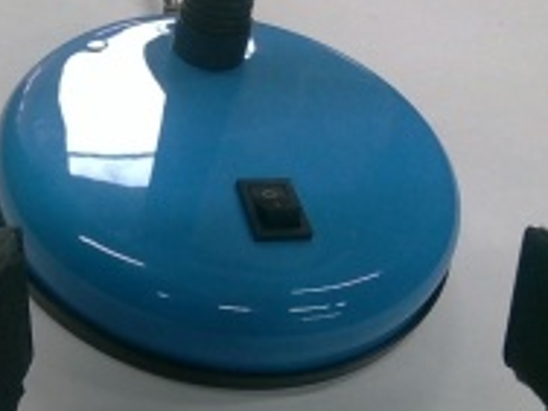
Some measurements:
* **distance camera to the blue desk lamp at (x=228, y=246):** 15.4 cm
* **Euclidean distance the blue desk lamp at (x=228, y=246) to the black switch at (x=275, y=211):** 1.7 cm
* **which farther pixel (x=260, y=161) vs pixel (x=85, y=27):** pixel (x=85, y=27)
